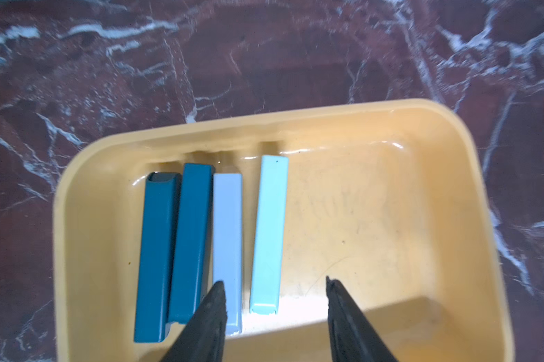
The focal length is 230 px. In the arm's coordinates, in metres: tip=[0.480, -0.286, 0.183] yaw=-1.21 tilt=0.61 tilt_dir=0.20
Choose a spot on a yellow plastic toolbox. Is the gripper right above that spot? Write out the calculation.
Yellow plastic toolbox: pixel (388, 225)
Going straight down, the gripper lands at: (261, 234)
Error right in the image: about 0.147 m
Error up in the image: about 0.001 m
Image right, in the arm's axes = (cos(yaw), sin(yaw)) = (cos(-1.21), sin(-1.21)) = (0.353, -0.936)
Image up, in the arm's axes = (-sin(yaw), cos(yaw)) = (0.936, 0.353)
Move = error right * image right + error up * image up = 0.147 * (0.353, -0.936) + 0.001 * (0.936, 0.353) = (0.053, -0.137) m
Target = tip + move = (0.480, -0.286) + (0.053, -0.137) = (0.533, -0.423) m
Distance to move = sqrt(0.053^2 + (-0.137)^2) = 0.147 m
Lined up (within 0.02 m)? 0.147 >= 0.02, so no
